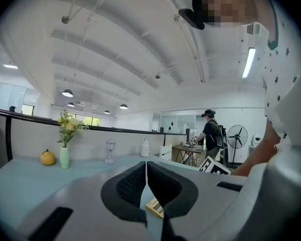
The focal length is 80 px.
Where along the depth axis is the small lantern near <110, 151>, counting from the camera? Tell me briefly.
The camera is 0.52 metres from the small lantern near <110, 151>.
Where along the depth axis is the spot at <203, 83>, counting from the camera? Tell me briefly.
The camera is 3.14 metres from the spot at <203, 83>.
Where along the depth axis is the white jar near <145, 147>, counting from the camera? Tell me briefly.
The camera is 0.79 metres from the white jar near <145, 147>.
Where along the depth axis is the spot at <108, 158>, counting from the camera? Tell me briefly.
The camera is 0.51 metres from the spot at <108, 158>.
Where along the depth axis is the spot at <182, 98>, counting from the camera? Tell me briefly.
The camera is 3.77 metres from the spot at <182, 98>.
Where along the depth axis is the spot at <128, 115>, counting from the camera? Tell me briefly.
The camera is 5.47 metres from the spot at <128, 115>.
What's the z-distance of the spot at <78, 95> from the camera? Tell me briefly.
Roughly 4.03 metres.
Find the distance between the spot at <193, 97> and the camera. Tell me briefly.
The spot at <193, 97> sits about 3.43 metres away.
